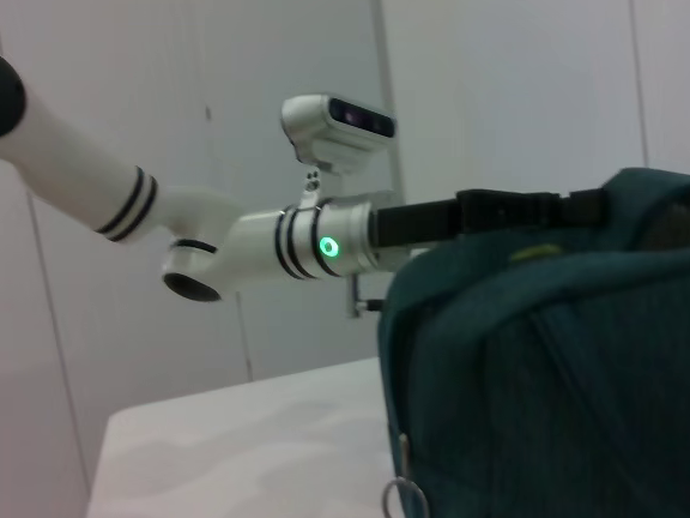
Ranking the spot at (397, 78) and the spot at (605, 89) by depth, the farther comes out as the spot at (397, 78).
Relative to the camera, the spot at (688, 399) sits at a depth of 0.27 meters.
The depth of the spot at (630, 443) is 0.27 meters.
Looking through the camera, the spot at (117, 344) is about 1.43 meters away.
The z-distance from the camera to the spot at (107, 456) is 0.65 meters.
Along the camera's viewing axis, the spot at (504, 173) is 0.93 meters out.
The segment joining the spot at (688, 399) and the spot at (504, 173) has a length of 0.68 meters.
